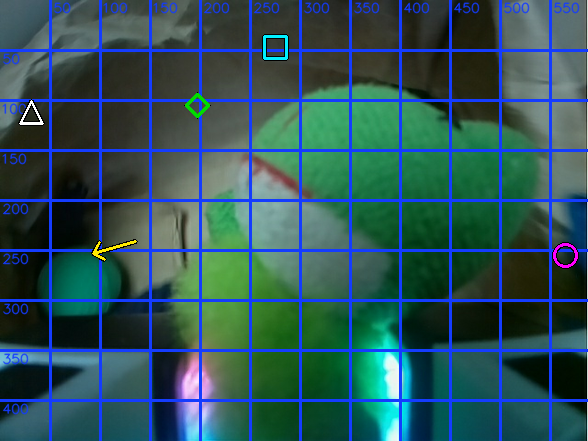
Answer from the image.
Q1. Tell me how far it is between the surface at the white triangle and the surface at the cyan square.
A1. 3.9 inches

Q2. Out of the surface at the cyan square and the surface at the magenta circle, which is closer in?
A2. the surface at the magenta circle

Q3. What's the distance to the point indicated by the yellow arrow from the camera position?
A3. 6.3 inches

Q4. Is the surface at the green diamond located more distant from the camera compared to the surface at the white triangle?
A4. yes

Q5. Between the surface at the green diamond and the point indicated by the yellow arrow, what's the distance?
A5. 3.9 inches

